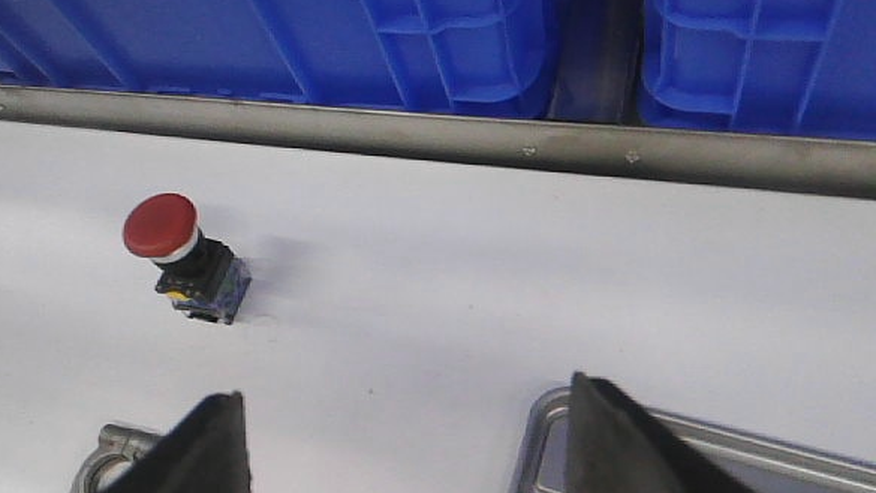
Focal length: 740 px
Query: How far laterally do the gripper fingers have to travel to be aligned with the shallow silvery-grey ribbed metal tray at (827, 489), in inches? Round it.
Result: 7 in right
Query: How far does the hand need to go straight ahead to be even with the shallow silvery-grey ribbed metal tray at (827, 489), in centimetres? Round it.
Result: about 15 cm
